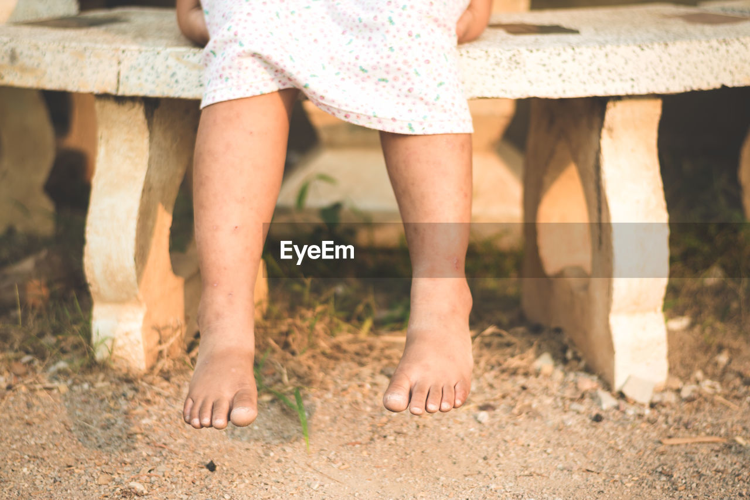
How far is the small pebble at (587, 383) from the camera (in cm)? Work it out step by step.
Opposite edges: (575, 383), (598, 383)
Real size ≈ 2.2 cm
Apparent size = 598 - 575 = 23 px
Focal length ≈ 1700 px
Distance from the camera = focal length × real size / apparent size = 1700 × 2.2 / 23 = 162.6 cm
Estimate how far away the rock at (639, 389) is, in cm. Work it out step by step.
Opposite edges: (621, 387), (651, 397)
Real size ≈ 3.1 cm
Apparent size = √((651 - 621)² + (397 - 387)²) = 32 px
Distance from the camera = focal length × real size / apparent size = 1700 × 3.1 / 32 = 164.7 cm
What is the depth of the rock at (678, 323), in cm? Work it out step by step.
Opposite edges: (666, 325), (691, 321)
Real size ≈ 2.7 cm
Apparent size = √((691 - 666)² + (325 - 321)²) = 25 px
Distance from the camera = focal length × real size / apparent size = 1700 × 2.7 / 25 = 183.6 cm
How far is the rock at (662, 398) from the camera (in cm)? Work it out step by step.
Opposite edges: (650, 401), (677, 397)
Real size ≈ 2.6 cm
Apparent size = √((677 - 650)² + (401 - 397)²) = 27 px
Distance from the camera = focal length × real size / apparent size = 1700 × 2.6 / 27 = 163.7 cm
